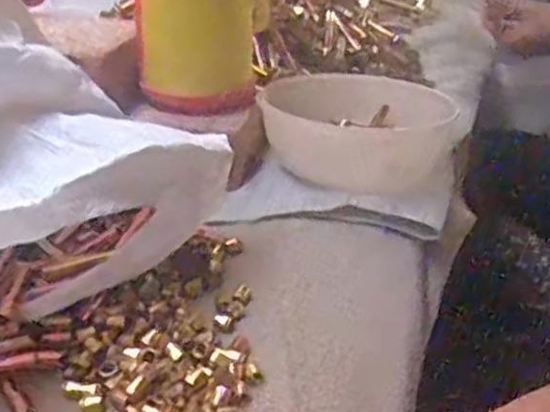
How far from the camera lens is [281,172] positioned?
0.534 m

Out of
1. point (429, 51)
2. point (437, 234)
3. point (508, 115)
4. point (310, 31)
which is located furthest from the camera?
point (508, 115)

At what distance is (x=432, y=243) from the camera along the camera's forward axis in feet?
1.569

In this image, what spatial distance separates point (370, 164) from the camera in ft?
1.606

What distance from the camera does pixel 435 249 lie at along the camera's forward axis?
0.480 metres

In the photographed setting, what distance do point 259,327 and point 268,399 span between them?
5.7cm

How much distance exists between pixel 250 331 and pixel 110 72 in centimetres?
23.3

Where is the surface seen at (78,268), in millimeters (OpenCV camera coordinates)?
(-118, 38, 426)

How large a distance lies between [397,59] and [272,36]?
0.174 m

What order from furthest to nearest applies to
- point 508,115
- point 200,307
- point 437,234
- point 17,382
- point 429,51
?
point 508,115 → point 429,51 → point 437,234 → point 200,307 → point 17,382

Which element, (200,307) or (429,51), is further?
(429,51)

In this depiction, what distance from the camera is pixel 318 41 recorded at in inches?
27.80

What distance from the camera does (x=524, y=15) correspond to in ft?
2.594

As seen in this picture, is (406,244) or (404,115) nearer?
(406,244)

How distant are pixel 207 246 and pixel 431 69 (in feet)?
1.407

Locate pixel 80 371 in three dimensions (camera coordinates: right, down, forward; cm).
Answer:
(-10.6, 9.1, 38.6)

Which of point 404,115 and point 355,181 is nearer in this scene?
point 355,181

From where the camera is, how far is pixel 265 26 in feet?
2.108

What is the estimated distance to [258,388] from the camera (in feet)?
1.247

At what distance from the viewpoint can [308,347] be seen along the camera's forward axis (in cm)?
40.9

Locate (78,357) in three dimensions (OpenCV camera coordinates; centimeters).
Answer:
(-10.9, 8.4, 39.1)

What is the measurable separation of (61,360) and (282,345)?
0.125 metres

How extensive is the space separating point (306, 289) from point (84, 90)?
0.195m
